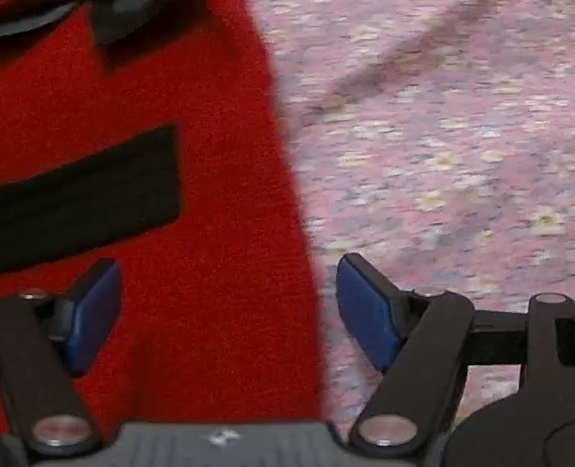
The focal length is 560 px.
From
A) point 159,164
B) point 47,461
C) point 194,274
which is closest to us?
point 47,461

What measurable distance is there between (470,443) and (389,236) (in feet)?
0.407

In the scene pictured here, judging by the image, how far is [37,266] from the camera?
0.753 feet

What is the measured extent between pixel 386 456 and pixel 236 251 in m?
0.139

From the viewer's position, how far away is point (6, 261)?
23.3cm

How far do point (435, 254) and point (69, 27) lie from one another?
230mm

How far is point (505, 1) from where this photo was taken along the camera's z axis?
0.217 meters

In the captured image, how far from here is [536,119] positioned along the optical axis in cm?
19.4

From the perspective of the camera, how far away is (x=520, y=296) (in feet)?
0.535

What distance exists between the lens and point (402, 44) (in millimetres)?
212

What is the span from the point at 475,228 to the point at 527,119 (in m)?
0.054

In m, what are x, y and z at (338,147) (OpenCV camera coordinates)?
(0.019, -0.032, 0.205)

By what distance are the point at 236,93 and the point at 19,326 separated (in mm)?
156

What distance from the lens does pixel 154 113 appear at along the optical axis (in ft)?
0.762

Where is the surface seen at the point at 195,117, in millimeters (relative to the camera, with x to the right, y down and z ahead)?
(-38, -48, 225)

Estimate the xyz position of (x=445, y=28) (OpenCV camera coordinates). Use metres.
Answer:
(0.067, -0.082, 0.213)

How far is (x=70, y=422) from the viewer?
6.0cm

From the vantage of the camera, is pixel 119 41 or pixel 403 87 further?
pixel 119 41

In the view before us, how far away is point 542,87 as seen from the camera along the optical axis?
7.96 inches

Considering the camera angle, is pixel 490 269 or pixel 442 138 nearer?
pixel 490 269

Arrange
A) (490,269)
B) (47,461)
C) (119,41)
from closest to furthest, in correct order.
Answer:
(47,461) < (490,269) < (119,41)

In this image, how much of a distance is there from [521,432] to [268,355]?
0.120 metres

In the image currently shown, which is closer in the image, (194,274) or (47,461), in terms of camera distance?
(47,461)
